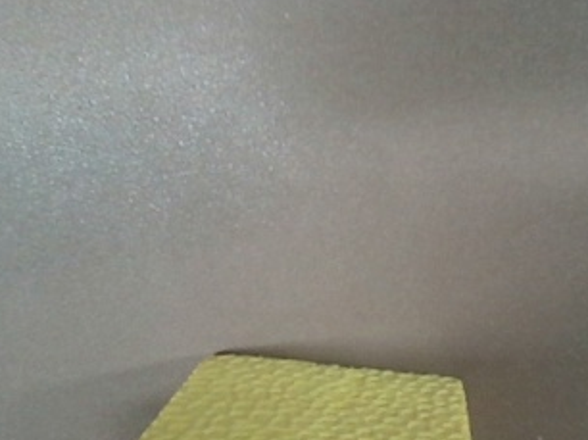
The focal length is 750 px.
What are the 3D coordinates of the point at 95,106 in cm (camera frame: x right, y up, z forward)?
(-4.2, 2.4, 16.7)

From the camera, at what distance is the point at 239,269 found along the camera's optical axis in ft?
0.554

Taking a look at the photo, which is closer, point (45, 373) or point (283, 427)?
point (283, 427)

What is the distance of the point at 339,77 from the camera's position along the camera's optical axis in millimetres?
158

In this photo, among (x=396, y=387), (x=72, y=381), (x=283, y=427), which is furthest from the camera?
(x=72, y=381)

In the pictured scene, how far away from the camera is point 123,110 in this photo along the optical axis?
166 mm

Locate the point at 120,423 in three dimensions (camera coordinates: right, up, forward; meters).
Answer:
(-0.042, -0.050, 0.180)

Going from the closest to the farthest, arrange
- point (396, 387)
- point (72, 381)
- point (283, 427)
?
point (283, 427), point (396, 387), point (72, 381)

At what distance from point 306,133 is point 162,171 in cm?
3.3

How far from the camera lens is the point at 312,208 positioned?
0.164 m

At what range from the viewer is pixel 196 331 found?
17.3 cm

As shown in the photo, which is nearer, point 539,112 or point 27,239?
point 539,112

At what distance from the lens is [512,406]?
0.165m

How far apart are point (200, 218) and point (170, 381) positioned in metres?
0.040

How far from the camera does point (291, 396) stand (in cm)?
15.2

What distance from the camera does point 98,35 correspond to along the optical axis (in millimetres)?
164

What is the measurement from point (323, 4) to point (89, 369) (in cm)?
9.9

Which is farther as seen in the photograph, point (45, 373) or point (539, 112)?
point (45, 373)

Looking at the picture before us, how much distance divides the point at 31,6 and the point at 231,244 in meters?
0.064

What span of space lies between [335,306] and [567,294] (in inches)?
2.03

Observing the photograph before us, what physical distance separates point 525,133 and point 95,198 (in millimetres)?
94

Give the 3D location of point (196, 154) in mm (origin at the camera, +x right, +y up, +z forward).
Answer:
(-20, 14, 166)

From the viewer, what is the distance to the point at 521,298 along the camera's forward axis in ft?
0.526
